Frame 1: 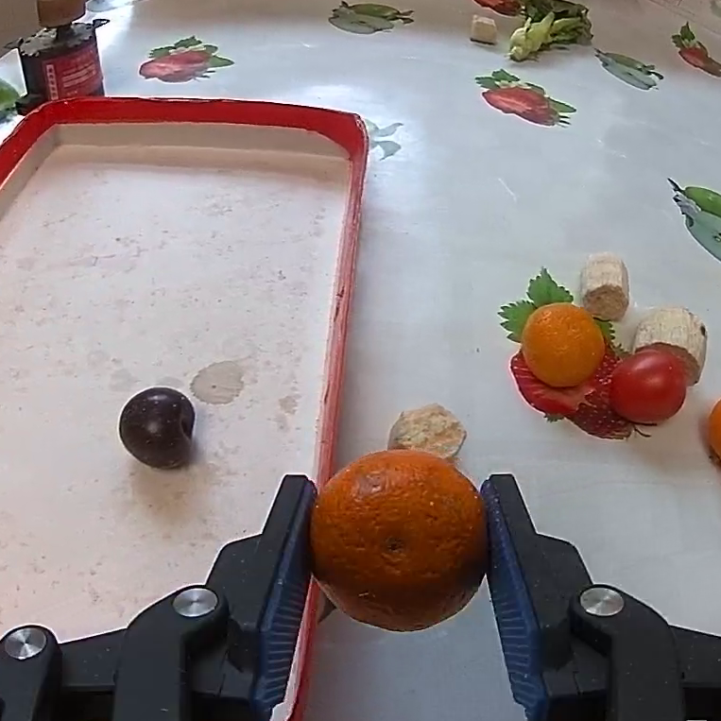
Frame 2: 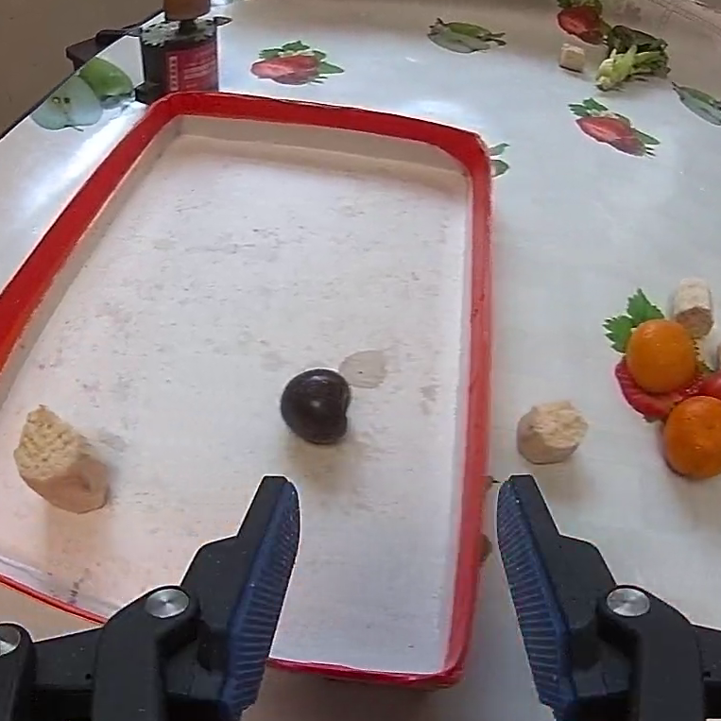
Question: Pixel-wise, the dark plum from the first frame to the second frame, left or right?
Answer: right

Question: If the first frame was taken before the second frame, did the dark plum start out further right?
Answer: no

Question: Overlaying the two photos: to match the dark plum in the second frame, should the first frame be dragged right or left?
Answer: right

